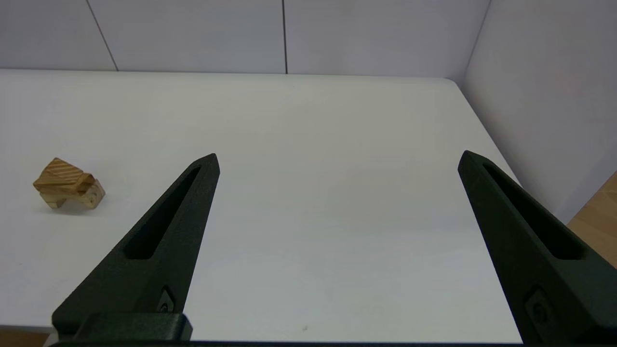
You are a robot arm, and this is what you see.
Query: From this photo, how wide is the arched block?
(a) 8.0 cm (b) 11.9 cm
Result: (a)
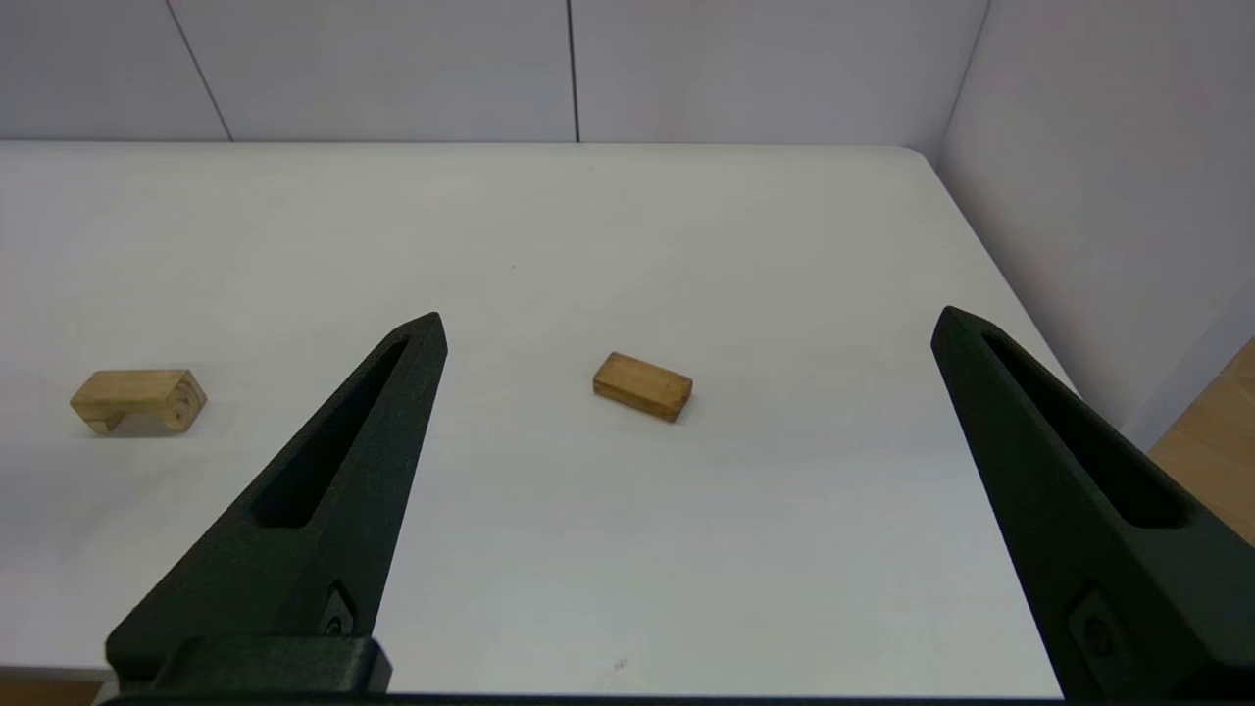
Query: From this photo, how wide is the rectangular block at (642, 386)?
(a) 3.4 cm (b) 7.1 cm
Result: (a)
